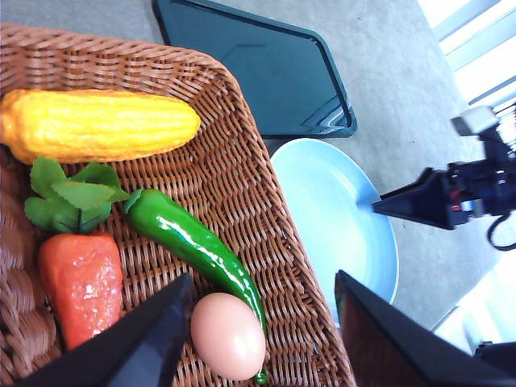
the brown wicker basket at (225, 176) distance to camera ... 30.5 centimetres
